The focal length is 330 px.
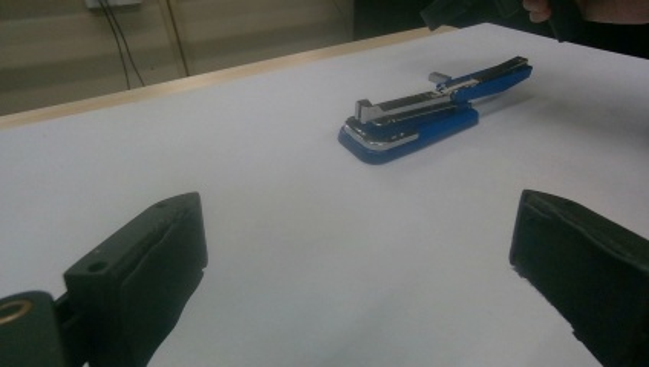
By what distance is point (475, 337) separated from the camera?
16.0 cm

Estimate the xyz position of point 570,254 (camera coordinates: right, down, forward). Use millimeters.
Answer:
(54, 16, 73)

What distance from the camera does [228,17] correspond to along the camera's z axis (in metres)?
1.406

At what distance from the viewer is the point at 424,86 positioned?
1.268 ft

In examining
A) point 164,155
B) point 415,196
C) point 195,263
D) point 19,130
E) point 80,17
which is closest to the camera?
point 195,263

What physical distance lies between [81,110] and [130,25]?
103.9 cm

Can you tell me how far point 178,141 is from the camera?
297 mm

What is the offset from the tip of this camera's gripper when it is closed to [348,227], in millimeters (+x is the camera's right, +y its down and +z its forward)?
(6, 21, 102)

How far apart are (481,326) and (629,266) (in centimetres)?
12.0

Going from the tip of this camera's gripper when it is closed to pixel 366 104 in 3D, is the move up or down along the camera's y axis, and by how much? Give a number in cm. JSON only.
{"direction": "up", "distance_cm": 7.0}

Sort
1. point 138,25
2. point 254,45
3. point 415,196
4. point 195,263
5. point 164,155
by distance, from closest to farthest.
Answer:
point 195,263 → point 415,196 → point 164,155 → point 138,25 → point 254,45

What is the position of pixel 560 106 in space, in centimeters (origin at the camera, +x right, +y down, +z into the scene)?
(24.9, -8.2, 34.7)

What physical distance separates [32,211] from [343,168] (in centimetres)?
22.2

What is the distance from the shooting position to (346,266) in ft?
0.629

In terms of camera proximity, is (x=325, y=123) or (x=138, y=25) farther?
(x=138, y=25)

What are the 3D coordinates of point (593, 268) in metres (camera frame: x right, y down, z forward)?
(0.055, 0.017, 0.068)

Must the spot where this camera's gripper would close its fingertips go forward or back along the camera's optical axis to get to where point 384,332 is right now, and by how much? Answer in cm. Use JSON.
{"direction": "forward", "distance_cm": 4.8}

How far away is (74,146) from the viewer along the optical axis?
0.292m

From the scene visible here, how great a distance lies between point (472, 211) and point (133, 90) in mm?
437

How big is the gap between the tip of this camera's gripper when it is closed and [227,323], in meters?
0.100

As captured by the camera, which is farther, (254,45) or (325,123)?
(254,45)

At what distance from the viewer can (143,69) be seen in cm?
129.2

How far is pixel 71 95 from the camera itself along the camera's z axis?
117.7 cm

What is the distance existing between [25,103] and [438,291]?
4.779ft

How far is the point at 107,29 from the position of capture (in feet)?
3.798

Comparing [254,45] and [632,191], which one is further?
[254,45]
